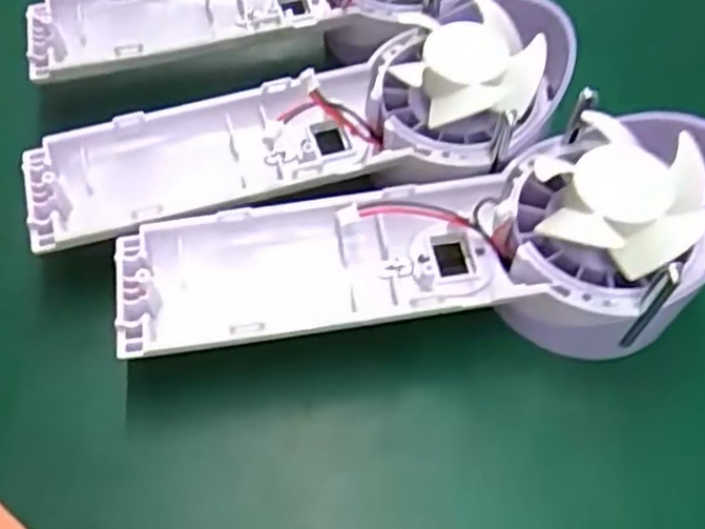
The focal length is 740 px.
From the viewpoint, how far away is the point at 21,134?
830mm

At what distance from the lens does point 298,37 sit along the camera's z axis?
0.902 feet

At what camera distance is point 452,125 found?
0.769ft

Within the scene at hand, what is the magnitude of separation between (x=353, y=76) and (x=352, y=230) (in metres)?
0.065

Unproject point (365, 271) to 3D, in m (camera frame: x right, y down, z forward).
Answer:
(0.004, 0.002, 0.225)

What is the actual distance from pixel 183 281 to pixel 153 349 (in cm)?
2.9

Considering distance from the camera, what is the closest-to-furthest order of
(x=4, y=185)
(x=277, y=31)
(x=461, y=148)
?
(x=461, y=148) < (x=277, y=31) < (x=4, y=185)

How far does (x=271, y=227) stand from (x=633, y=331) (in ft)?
0.357

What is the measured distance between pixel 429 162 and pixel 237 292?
0.238ft

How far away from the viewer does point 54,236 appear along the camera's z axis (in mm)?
217

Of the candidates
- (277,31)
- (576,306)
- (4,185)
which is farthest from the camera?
(4,185)

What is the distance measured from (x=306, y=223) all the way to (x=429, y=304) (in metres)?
0.045

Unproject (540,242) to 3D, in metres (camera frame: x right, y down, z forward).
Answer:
(0.054, -0.006, 0.218)

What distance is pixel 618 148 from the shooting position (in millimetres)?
217

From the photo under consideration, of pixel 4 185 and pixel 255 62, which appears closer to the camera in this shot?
pixel 255 62

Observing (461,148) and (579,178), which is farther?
(461,148)

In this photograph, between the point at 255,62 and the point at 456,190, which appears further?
the point at 255,62

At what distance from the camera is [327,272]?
8.87 inches

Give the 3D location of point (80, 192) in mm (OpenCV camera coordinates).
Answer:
(-89, -23, 235)

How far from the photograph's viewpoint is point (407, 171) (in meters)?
0.235

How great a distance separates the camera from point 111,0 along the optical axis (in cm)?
27.8

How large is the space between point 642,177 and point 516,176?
0.120 feet

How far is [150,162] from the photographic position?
0.245 meters
